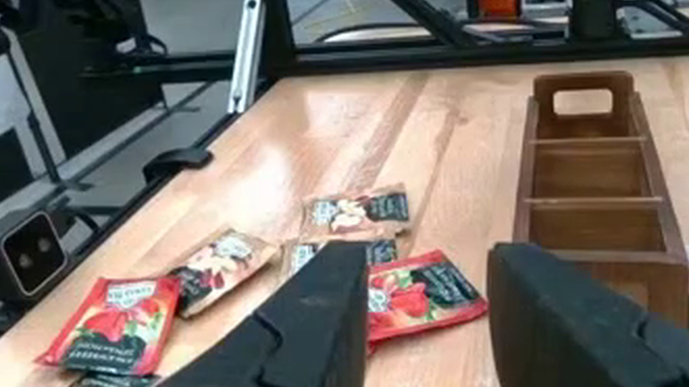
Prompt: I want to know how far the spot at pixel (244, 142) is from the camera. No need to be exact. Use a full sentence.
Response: Along the camera's viewing axis, the spot at pixel (244, 142) is 0.64m out.

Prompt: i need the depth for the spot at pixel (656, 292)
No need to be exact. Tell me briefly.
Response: The spot at pixel (656, 292) sits 0.28m from the camera.

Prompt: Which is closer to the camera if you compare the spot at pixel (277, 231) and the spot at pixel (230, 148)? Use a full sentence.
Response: Of the spot at pixel (230, 148) and the spot at pixel (277, 231), the one nearer the lens is the spot at pixel (277, 231).

